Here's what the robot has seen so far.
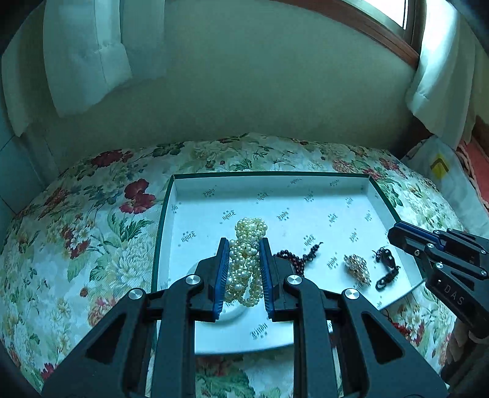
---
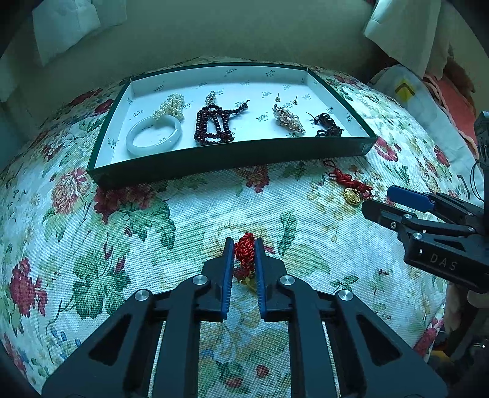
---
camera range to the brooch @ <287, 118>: 0.212 m
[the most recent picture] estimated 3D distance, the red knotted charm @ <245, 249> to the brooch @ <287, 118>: 0.168 m
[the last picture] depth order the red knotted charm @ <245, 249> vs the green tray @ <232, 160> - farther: the green tray
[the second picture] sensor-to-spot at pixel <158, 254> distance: 0.134 m
